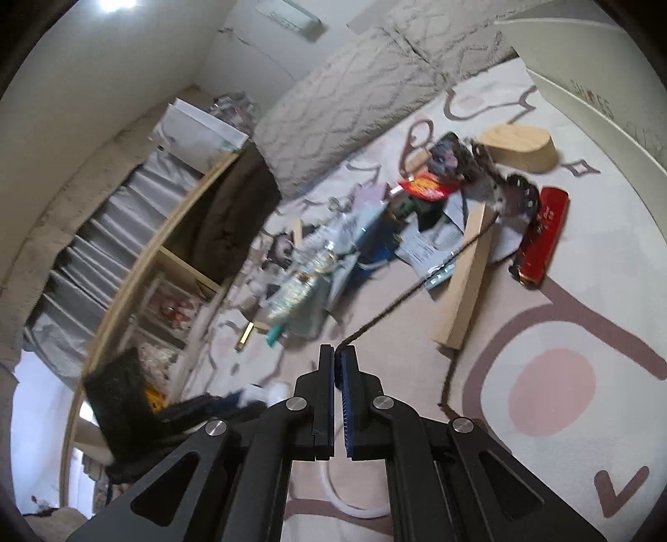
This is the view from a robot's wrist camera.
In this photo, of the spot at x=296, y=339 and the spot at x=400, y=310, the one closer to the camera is the spot at x=400, y=310.
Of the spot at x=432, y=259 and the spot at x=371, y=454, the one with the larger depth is the spot at x=432, y=259.
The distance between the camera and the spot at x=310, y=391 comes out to nine centimetres.
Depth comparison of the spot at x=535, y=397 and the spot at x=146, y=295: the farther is the spot at x=146, y=295.
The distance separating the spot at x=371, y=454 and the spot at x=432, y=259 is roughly sixteen centimetres.
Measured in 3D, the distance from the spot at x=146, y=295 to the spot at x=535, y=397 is ninety centimetres.
